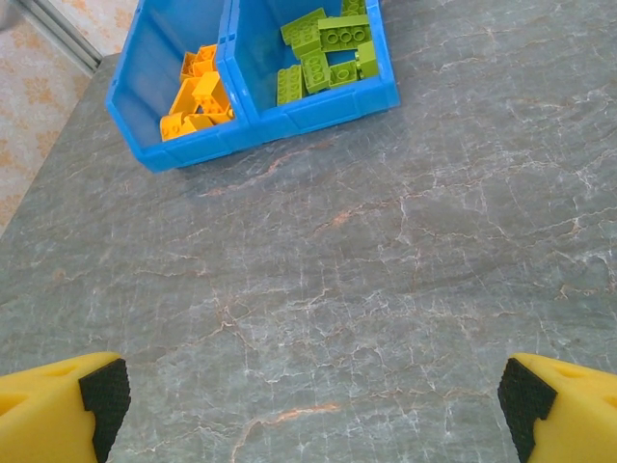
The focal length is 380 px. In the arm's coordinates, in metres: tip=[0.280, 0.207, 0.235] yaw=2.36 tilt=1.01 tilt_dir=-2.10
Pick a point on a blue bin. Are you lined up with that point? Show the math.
Blue bin: at (318, 108)
Spot straight below the gripper: (426, 413)
Offset right in the image ≈ -0.059 m
Offset up in the image ≈ 0.275 m
Image right, in the arm's axes = (cos(yaw), sin(yaw)) = (cos(2.36), sin(2.36)) = (-0.710, 0.704)
Image up, in the arm's axes = (-sin(yaw), cos(yaw)) = (-0.704, -0.710)
Move = offset right × image right + offset up × image up = -0.059 × (-0.710, 0.704) + 0.275 × (-0.704, -0.710) = (-0.152, -0.237) m
Target = tip + move = (0.280, 0.207) + (-0.152, -0.237) = (0.128, -0.030) m
Length of the move = √((-0.152)² + (-0.237)²) = 0.282 m
Lined up (within 0.02 m)? 0.282 ≥ 0.02, so no
